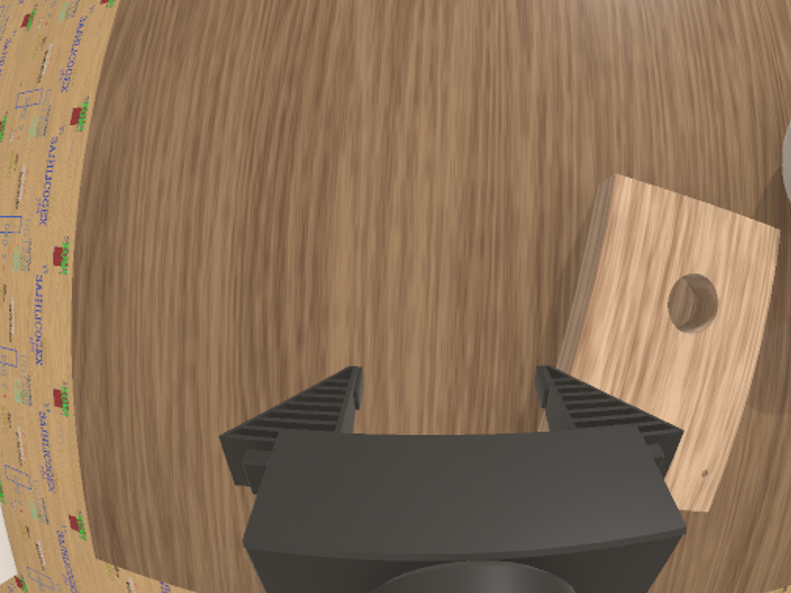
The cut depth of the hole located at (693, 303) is 2.6 cm.
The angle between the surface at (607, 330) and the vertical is 90°.
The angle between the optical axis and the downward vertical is 6°.
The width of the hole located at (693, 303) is 3.0 cm.
